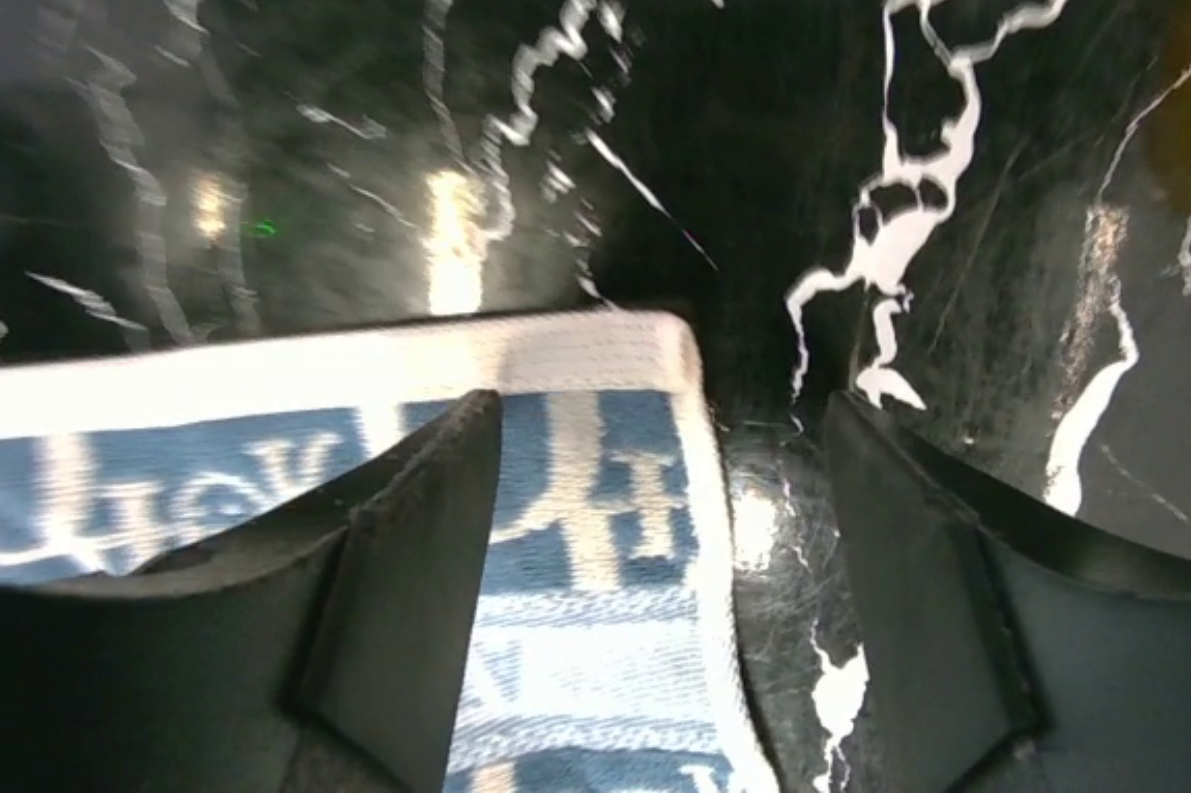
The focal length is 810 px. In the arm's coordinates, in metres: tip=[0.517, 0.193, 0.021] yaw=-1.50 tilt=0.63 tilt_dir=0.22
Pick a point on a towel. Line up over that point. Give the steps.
Towel: at (601, 673)
Spot straight below the gripper: (665, 397)
Gap right in the picture ~ -0.016 m
Gap up in the picture ~ -0.066 m
Picture right, in the arm's axes = (cos(yaw), sin(yaw)) = (cos(-1.50), sin(-1.50)) = (0.071, -0.997)
Picture up, in the arm's axes = (-sin(yaw), cos(yaw)) = (0.997, 0.071)
Move = gap right * picture right + gap up * picture up = -0.016 * (0.071, -0.997) + (-0.066) * (0.997, 0.071) = (-0.067, 0.011) m
Target = tip + move = (0.517, 0.193) + (-0.067, 0.011) = (0.450, 0.204) m
Distance to move = sqrt((-0.067)**2 + 0.011**2) = 0.068 m
Already lined up (within 0.02 m)? 0.068 >= 0.02, so no
